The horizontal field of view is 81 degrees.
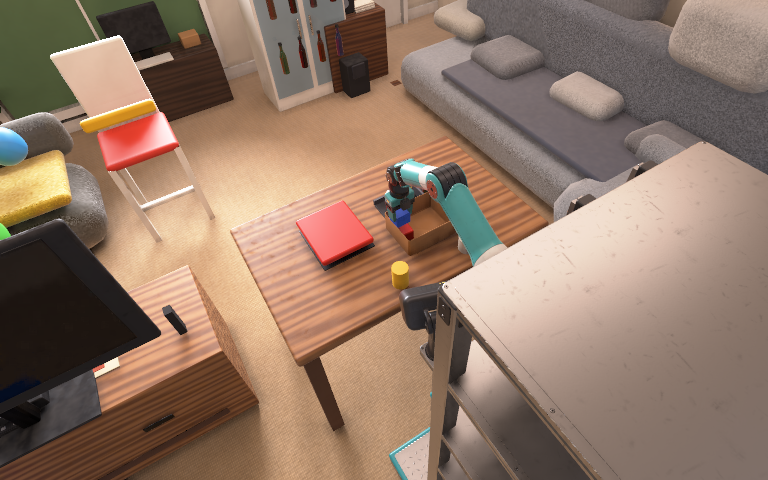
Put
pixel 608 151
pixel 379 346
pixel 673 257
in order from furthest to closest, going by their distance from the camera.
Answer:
pixel 608 151 > pixel 379 346 > pixel 673 257

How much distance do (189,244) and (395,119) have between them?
72.53 inches

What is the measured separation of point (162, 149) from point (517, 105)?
7.294 ft

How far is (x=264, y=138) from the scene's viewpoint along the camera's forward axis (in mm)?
3586

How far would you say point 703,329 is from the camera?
51.4 centimetres

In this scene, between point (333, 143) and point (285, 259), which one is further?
point (333, 143)

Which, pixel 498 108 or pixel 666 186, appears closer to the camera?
pixel 666 186

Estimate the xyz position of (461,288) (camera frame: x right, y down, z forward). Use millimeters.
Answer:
(98, 61, 569)

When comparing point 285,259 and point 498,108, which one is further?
point 498,108

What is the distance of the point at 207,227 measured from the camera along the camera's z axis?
298.3cm

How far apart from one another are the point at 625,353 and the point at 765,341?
15.6cm

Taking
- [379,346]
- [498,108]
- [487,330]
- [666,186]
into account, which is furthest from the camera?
[498,108]

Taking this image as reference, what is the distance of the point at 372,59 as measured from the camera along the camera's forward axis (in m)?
3.913

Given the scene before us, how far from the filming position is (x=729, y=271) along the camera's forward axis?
0.562 meters

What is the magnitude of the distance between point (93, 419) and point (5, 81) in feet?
10.068

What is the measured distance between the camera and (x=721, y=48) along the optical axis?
219.6cm

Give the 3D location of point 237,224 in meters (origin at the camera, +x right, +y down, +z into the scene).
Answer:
(-0.973, -0.103, 2.984)

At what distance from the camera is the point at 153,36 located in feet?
11.416

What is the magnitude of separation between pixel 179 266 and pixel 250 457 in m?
1.292

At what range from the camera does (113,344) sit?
61.08 inches

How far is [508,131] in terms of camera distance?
2.942 metres

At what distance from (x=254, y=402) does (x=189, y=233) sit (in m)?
1.324

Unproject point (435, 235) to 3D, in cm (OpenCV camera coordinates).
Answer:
(19.5, -1.7, 169.8)
